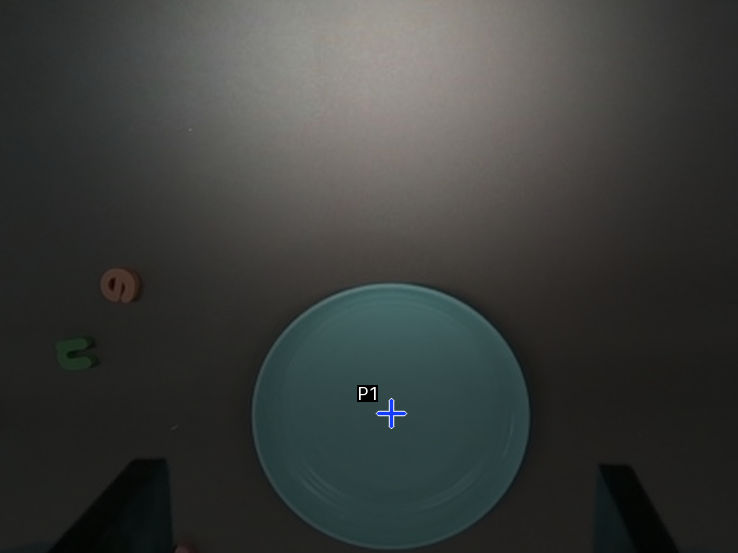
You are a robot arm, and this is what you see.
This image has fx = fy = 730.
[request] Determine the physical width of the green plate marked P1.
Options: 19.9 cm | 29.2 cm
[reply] 19.9 cm
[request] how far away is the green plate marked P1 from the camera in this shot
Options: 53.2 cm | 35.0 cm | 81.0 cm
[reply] 53.2 cm
